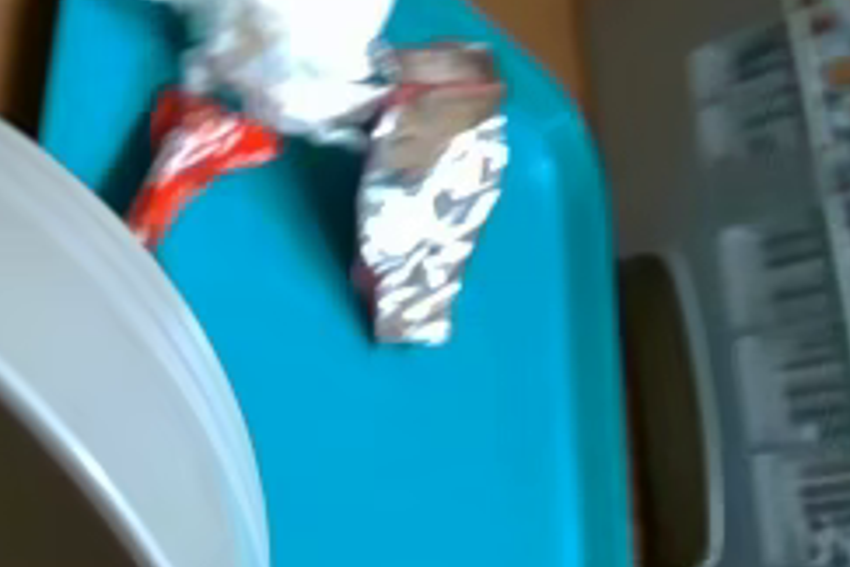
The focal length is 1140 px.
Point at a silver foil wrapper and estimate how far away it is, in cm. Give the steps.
Position in the image: (428, 187)
Opposite edges: (394, 341), (463, 44)
Size in the image = sqrt((463 - 394)^2 + (341 - 44)^2) = 305 px
Actual size: about 10.0 cm
Depth = focal length * actual size / size in the image = 1140 * 10.0 / 305 = 37.4 cm
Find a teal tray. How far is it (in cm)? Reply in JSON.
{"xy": [445, 453], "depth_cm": 40.4}
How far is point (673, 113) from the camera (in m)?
0.56
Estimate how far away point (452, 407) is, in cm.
41.4
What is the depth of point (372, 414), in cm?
37.8
